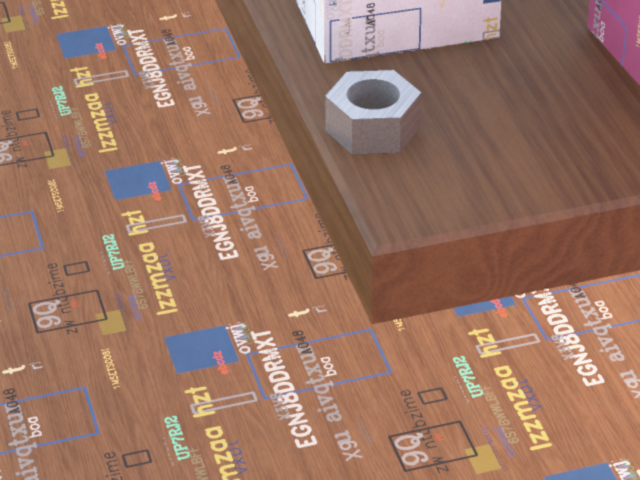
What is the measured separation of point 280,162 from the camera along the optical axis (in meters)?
2.144

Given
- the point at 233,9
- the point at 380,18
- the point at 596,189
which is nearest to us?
the point at 596,189

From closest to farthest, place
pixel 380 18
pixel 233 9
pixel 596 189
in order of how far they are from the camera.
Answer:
pixel 596 189 < pixel 380 18 < pixel 233 9

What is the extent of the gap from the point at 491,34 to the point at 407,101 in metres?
0.063

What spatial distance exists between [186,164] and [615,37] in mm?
1513

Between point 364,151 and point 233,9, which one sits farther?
point 233,9

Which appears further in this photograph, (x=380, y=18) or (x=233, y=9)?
(x=233, y=9)

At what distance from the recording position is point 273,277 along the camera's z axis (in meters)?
1.992

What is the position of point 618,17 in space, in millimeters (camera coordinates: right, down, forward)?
(96, -72, 642)

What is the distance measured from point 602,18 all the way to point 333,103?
0.104m

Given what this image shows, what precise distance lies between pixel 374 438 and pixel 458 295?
122.7cm

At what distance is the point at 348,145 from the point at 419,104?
0.026 m

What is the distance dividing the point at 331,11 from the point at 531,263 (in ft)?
0.357

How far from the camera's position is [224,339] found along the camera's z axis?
192.0 cm

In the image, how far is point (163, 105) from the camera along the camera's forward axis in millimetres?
2229

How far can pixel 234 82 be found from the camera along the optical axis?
2264mm

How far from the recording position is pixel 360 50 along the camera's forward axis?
25.63 inches

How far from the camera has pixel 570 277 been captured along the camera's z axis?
1.986 ft

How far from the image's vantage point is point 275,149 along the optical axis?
85.12 inches

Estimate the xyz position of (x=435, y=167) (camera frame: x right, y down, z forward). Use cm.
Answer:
(3.5, -2.2, 60.7)

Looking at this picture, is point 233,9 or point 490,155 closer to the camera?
point 490,155

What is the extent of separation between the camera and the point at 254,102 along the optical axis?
2.232 meters

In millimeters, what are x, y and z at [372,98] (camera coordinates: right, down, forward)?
(16, -44, 625)
